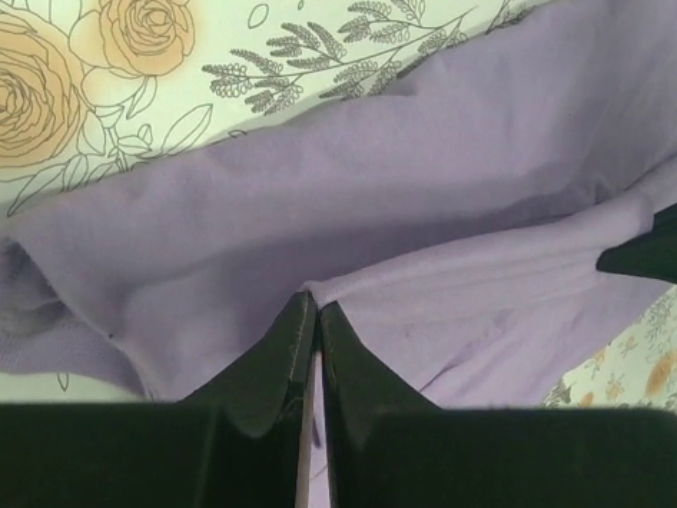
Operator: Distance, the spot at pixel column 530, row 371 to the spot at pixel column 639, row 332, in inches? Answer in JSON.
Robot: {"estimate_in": 5.8}
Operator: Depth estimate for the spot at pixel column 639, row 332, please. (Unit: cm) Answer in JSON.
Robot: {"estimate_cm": 42.0}
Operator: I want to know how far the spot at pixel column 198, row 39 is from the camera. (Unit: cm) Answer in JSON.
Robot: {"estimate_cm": 15.8}
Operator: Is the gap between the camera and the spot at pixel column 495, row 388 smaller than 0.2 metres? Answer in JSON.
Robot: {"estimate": false}
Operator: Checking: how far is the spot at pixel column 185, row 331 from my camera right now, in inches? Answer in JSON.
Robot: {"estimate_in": 7.0}
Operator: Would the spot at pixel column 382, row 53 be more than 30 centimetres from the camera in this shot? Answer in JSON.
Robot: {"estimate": false}
